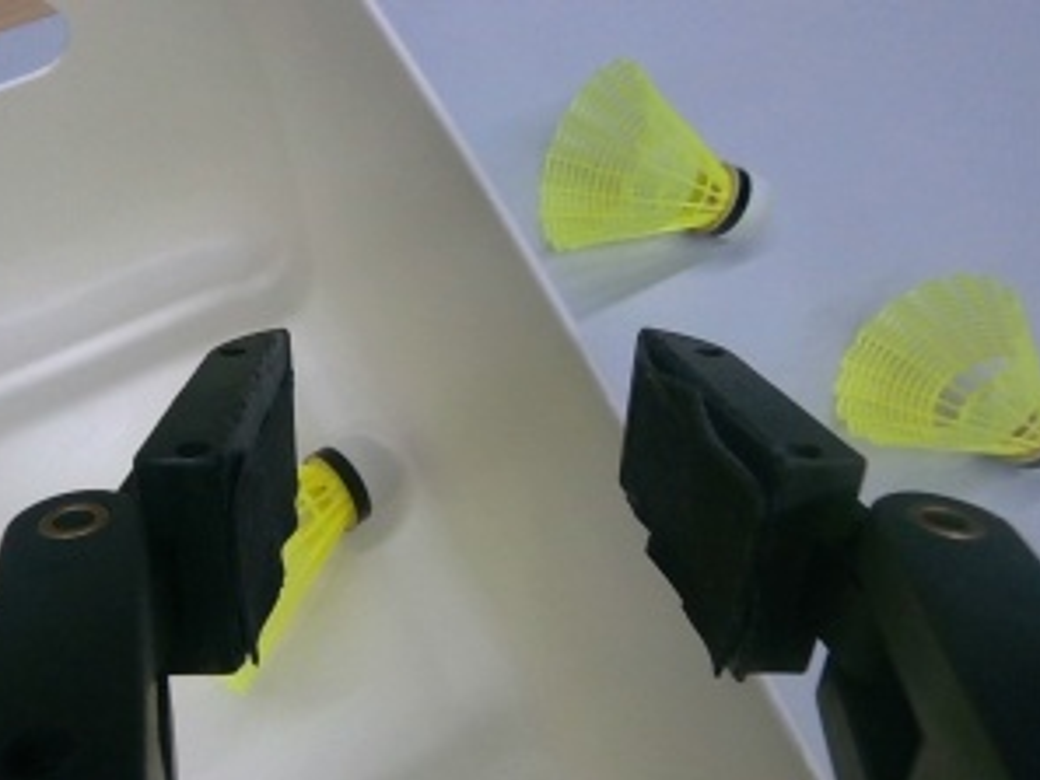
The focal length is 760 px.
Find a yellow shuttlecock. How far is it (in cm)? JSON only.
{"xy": [943, 386], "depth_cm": 26.9}
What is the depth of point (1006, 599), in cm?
6.3
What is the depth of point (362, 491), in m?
0.231
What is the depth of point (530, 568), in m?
0.255
